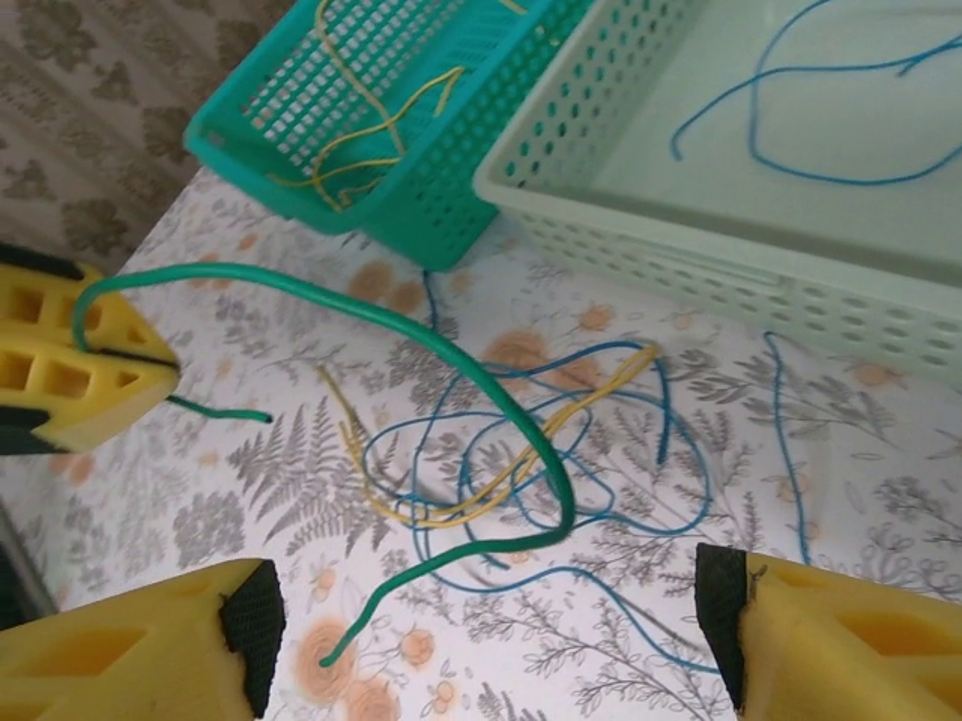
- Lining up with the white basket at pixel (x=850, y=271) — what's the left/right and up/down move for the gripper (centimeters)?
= 12.5 right and 1.5 up
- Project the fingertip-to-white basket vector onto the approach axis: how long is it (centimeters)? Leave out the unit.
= 12.4
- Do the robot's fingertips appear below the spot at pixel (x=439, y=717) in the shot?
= no
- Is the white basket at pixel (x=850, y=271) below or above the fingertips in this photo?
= above
